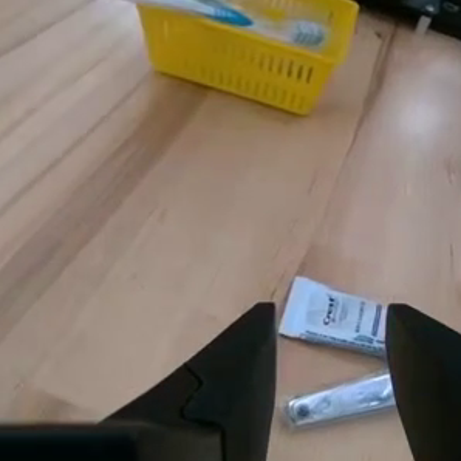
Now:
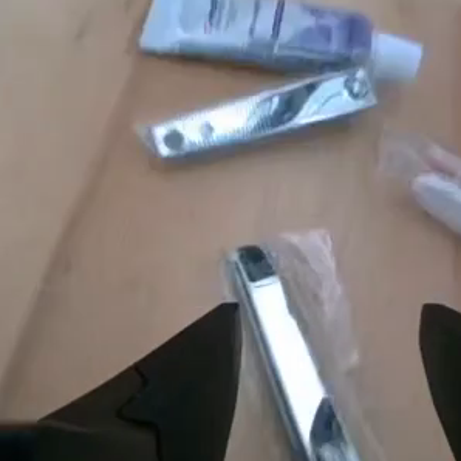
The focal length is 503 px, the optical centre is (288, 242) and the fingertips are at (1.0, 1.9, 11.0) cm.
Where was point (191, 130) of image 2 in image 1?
[314, 405]
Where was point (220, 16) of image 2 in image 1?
[335, 313]
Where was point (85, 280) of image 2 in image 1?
out of view
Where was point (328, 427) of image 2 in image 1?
out of view
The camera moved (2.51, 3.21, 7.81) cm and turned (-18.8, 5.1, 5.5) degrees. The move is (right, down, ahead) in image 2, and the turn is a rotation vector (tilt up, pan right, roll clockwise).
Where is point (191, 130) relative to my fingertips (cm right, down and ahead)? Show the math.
Same point in image 1: (314, 405)
Lens distortion: small
Corrected for the turn = (314, 405) rotated by (18.8, -5.1, -5.5) degrees = (276, 234)
Parallax in y = 234 − 130 = 104 px
Pixels from centre = 234 − 242 = -8 px
Depth = (focal length × move down − pixels from centre × move ahead) / parallax = (503 × 3.21 − (-8) × 7.81) / 104 = (1614.63 − (-62.48)) / 104 = 1677.11 / 104 = 16.1 cm
Right of the camera = (x − centre x) × depth / focal length = (191 − 288) × 16.1 / 503 = -3.1 cm
Down from the camera = (y − centre y) × depth / focal length = (130 − 242) × 16.1 / 503 = -3.6 cm
Offset = (right, down, depth) − fingertips = (-3.1, -3.6, 16.1) − (1.0, 1.9, 11.0) = (-4.1, -5.5, 5.1) cm
If I closed now, would that point be between the fingertips? no
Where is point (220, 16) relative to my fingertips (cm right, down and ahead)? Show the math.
Same point in image 1: (335, 313)
Lens distortion: small
Corrected for the turn = (335, 313) rotated by (18.8, -5.1, -5.5) degrees = (289, 144)
Parallax in y = 144 − 16 = 128 px
Pixels from centre = 144 − 242 = -98 px
Depth = (focal length × move down − pixels from centre × move ahead) / parallax = (503 × 3.21 − (-98) × 7.81) / 128 = (1614.63 − (-765.38)) / 128 = 2380.01 / 128 = 18.6 cm
Right of the camera = (x − centre x) × depth / focal length = (220 − 288) × 18.6 / 503 = -2.5 cm
Down from the camera = (y − centre y) × depth / focal length = (16 − 242) × 18.6 / 503 = -8.4 cm
Offset = (right, down, depth) − fingertips = (-2.5, -8.4, 18.6) − (1.0, 1.9, 11.0) = (-3.5, -10.3, 7.6) cm
If I closed now, would that point be between the fingertips? no
